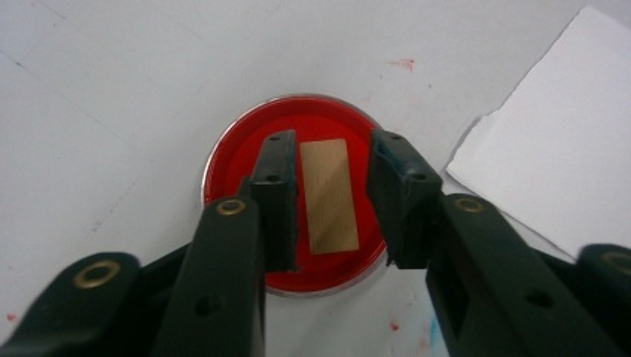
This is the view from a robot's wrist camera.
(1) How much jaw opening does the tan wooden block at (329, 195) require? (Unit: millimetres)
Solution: about 13 millimetres
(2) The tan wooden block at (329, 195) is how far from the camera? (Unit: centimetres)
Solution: about 9 centimetres
